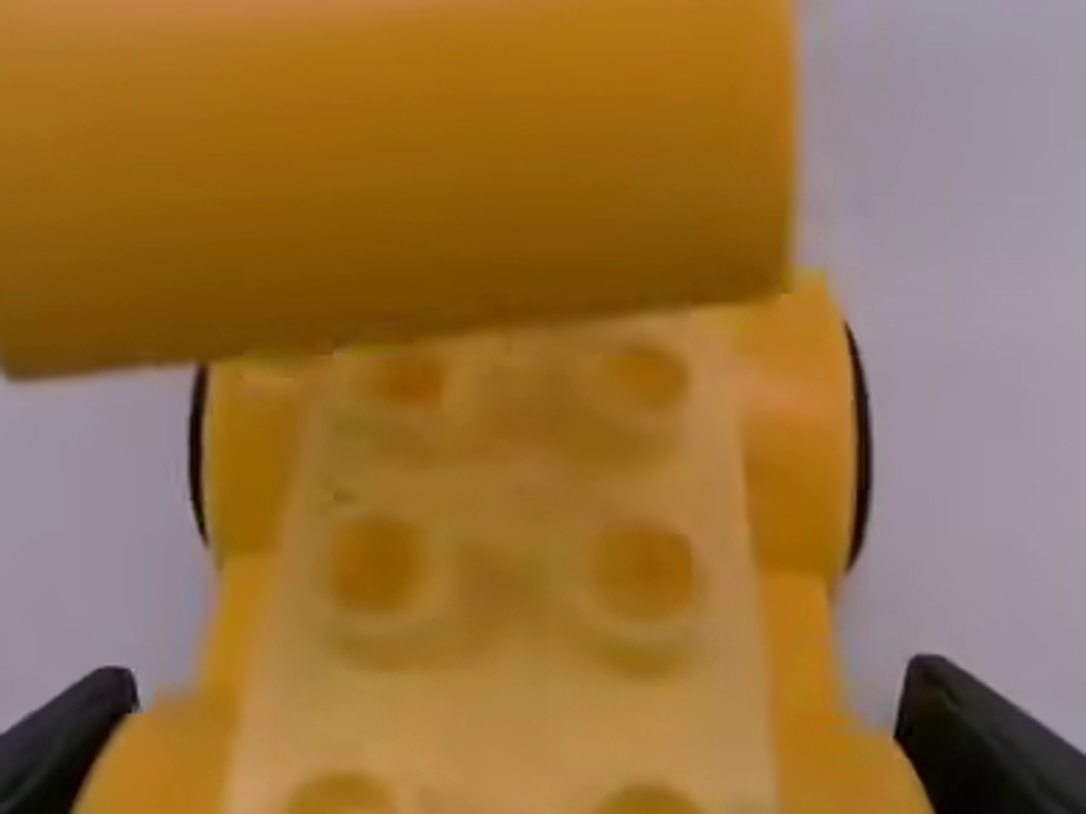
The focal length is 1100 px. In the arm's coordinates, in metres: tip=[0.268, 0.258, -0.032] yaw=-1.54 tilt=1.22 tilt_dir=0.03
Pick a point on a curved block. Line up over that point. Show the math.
Curved block: pixel (362, 48)
Where the gripper would land: (523, 725)
Offset right in the picture ~ -0.006 m
Offset up in the picture ~ -0.005 m (measured in the arm's xy plane; from this camera angle, the point appears above the landing spot)
Picture right, in the arm's axes = (cos(yaw), sin(yaw)) = (cos(-1.54), sin(-1.54)) = (0.031, -1.000)
Picture up, in the arm's axes = (-sin(yaw), cos(yaw)) = (1.000, 0.031)
Move = offset right * picture right + offset up * picture up = -0.006 * (0.031, -1.000) + (-0.005) * (1.000, 0.031) = (-0.005, 0.006) m
Goal = tip + move = (0.268, 0.258) + (-0.005, 0.006) = (0.263, 0.264) m
Distance to move = sqrt((-0.005)**2 + 0.006**2) = 0.008 m
Lined up before the move (within 0.02 m)? 0.008 < 0.02, so yes
